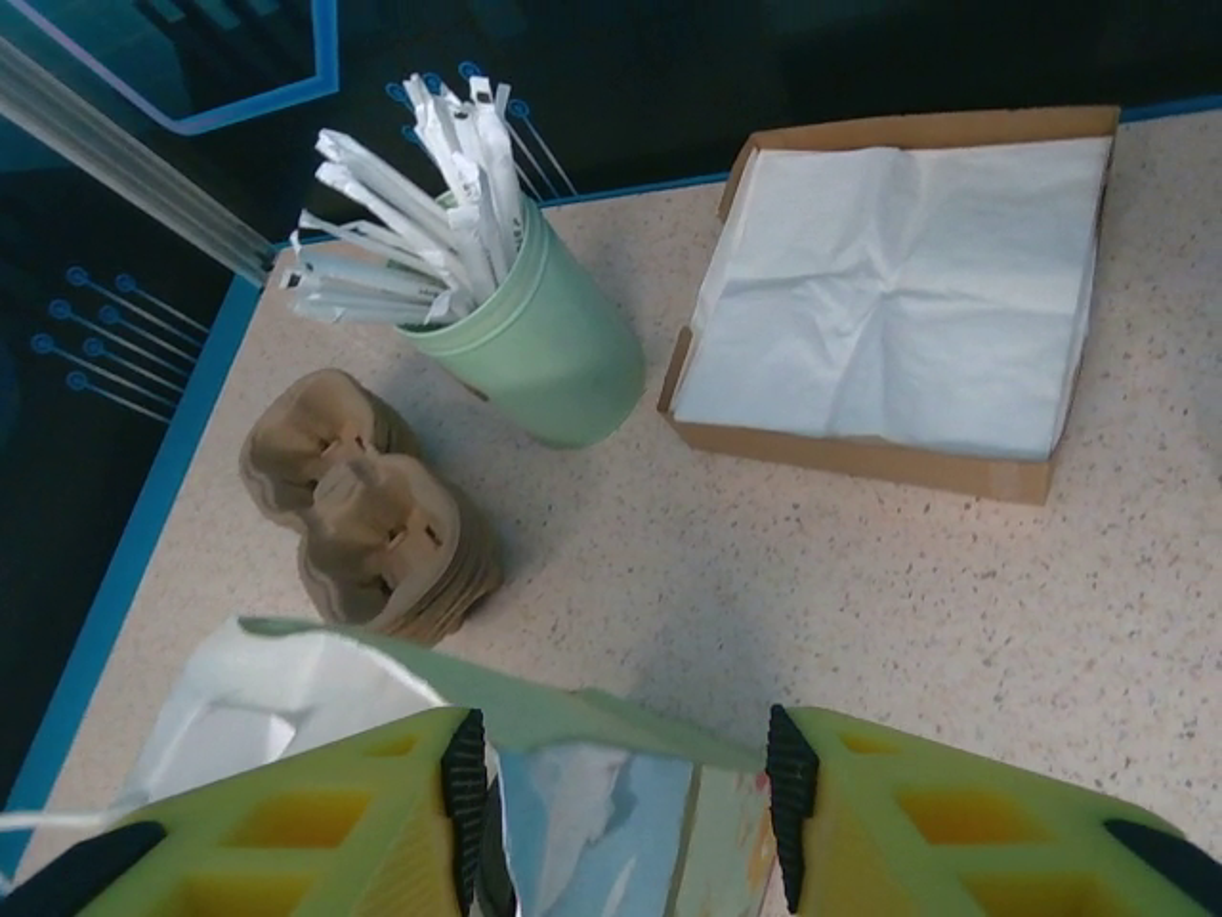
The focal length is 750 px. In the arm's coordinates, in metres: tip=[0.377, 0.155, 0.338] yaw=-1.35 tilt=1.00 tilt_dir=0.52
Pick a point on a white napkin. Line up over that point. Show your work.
White napkin: pixel (898, 295)
Where the gripper would land: (913, 815)
Gap right in the image ≈ 0.044 m
Gap up in the image ≈ 0.261 m
Image right, in the arm's axes = (cos(yaw), sin(yaw)) = (cos(-1.35), sin(-1.35)) = (0.219, -0.976)
Image up, in the arm's axes = (-sin(yaw), cos(yaw)) = (0.976, 0.219)
Move = gap right × image right + gap up × image up = 0.044 × (0.219, -0.976) + 0.261 × (0.976, 0.219) = (0.264, 0.014) m
Goal = tip + move = (0.377, 0.155) + (0.264, 0.014) = (0.641, 0.169) m
Length of the move = √(0.264² + 0.014²) = 0.264 m
Already lined up (within 0.02 m)? 0.264 ≥ 0.02, so no
